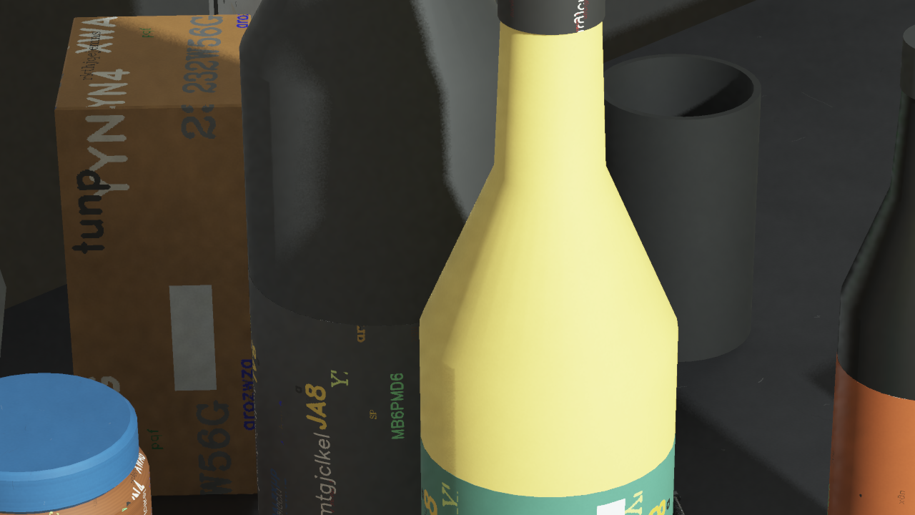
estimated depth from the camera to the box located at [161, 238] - 43.5in
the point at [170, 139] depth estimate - 42.8in
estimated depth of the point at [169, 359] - 44.4in
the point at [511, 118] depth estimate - 33.2in
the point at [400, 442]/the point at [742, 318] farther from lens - the point at [742, 318]
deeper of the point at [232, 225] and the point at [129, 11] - the point at [129, 11]
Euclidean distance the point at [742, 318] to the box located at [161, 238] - 10.8in
